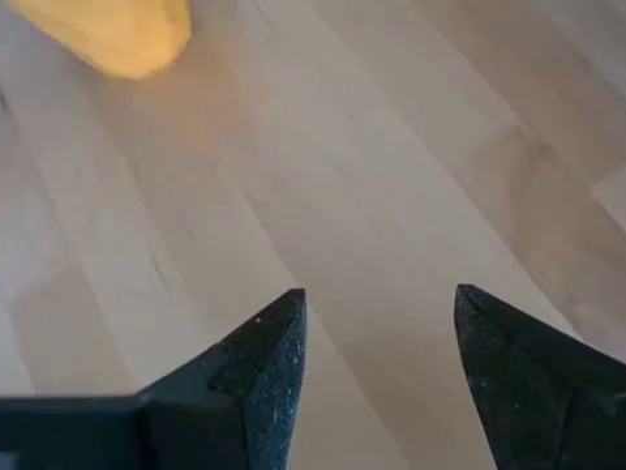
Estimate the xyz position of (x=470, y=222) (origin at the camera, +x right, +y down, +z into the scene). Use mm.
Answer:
(77, -6, 203)

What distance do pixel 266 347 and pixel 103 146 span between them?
0.756ft

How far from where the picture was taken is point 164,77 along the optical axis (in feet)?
0.860

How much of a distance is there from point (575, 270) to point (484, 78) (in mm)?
110

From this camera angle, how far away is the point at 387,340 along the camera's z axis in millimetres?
197

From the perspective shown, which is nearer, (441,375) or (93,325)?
(441,375)

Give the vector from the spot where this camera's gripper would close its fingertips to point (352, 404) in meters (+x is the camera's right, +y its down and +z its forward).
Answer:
(0.000, 0.059, 0.085)

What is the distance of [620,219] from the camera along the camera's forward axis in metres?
0.189

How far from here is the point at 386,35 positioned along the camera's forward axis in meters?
0.239

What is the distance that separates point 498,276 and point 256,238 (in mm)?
122

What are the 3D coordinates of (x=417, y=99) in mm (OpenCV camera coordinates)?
(57, -73, 225)

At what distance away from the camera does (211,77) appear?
0.255 metres

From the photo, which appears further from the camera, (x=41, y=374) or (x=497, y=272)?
(x=41, y=374)

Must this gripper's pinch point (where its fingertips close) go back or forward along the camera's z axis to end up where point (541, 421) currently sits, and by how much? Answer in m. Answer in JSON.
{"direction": "back", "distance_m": 0.042}

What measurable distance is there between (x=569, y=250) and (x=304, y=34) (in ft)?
0.613

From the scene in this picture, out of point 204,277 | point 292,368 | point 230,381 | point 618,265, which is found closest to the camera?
point 230,381

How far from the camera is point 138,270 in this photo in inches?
9.16

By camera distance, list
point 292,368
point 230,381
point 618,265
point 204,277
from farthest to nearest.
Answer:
point 204,277, point 618,265, point 292,368, point 230,381

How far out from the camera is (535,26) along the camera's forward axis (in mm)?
222

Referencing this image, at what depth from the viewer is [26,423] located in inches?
1.45

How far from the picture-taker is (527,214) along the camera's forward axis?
0.650 feet

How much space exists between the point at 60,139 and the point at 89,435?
0.275m

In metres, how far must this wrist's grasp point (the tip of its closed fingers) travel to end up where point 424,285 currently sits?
0.099

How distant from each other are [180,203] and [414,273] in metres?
0.132

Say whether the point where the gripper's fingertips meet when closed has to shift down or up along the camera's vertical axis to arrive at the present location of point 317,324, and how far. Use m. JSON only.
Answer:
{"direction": "down", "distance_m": 0.024}

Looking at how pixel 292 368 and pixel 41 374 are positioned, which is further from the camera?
pixel 41 374

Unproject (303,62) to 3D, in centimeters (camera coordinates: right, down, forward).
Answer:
(-0.5, -10.0, 24.6)
